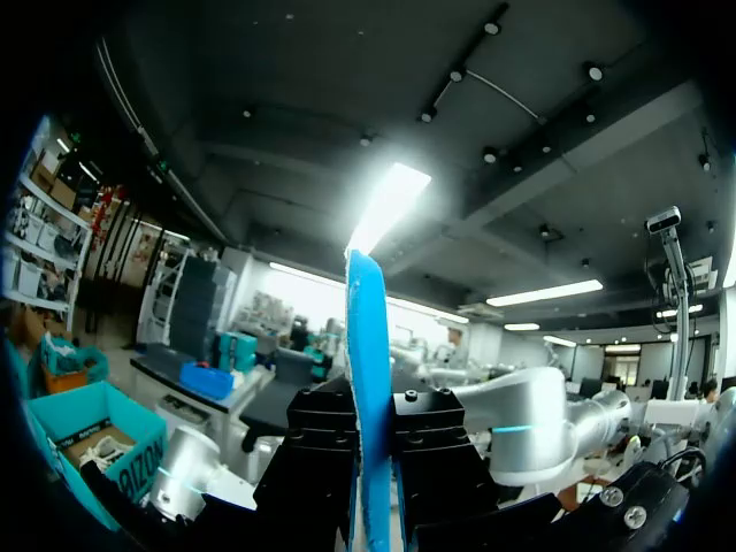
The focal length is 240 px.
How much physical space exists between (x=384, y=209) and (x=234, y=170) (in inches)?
95.50

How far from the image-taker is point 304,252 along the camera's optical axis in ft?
15.115

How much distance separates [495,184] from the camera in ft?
6.219

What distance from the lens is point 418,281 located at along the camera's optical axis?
482.0 cm

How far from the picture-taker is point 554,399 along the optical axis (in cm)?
24.9

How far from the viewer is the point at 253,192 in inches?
129.70

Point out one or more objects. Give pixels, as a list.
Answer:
- blue insole [369,392]

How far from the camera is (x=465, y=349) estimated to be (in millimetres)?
4791

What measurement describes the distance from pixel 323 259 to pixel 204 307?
3171mm

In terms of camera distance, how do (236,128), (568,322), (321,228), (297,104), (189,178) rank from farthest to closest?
1. (568,322)
2. (321,228)
3. (189,178)
4. (236,128)
5. (297,104)

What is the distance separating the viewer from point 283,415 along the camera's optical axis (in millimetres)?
1198

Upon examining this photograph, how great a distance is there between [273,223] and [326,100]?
114.37 inches

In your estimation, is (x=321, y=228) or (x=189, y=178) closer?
(x=189, y=178)

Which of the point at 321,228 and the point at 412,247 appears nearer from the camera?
the point at 412,247

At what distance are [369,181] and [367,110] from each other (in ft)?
2.683

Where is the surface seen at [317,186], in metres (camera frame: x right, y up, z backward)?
(-0.705, 1.192, -2.828)

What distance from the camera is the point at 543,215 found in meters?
2.252

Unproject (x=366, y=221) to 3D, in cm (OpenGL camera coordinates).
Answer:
(-8.0, 60.3, -236.6)
